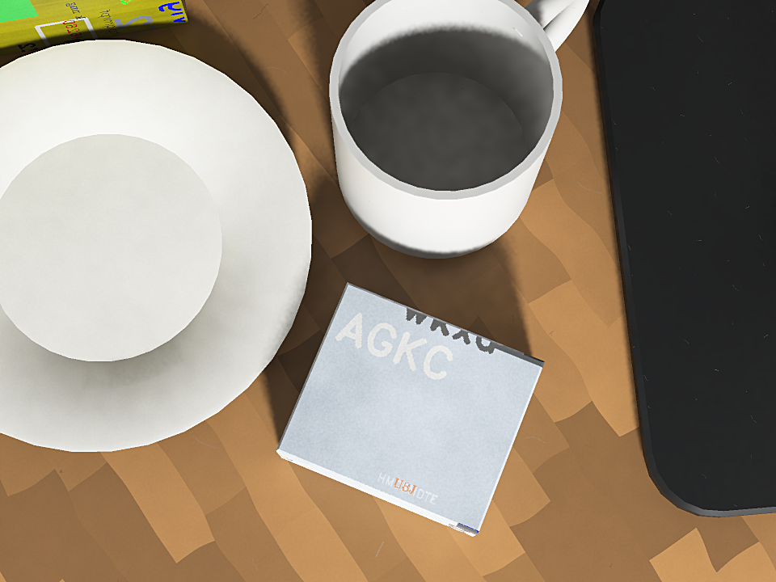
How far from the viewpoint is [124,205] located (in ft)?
1.77

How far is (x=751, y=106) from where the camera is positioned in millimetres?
542

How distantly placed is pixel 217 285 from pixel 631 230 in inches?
6.33

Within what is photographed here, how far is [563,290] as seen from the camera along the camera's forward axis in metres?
0.54

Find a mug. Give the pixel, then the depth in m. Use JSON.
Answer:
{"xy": [446, 116], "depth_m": 0.547}

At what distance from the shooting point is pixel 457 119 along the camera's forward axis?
1.794 feet

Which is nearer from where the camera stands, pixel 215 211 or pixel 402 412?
pixel 402 412

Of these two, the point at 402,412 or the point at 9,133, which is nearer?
the point at 402,412

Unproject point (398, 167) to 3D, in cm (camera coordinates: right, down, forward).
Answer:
(0.4, -4.8, 54.2)

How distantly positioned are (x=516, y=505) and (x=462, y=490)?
0.04 meters

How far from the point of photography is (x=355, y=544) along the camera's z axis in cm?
51.6

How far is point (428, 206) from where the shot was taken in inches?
18.35

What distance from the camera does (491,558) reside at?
51.5cm

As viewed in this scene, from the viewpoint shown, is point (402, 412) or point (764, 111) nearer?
point (402, 412)

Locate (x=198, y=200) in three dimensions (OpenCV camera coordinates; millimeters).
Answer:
(-74, -35, 539)

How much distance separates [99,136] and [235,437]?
13.1cm

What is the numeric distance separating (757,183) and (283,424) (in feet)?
0.68

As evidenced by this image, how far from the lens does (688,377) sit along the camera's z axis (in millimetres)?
520
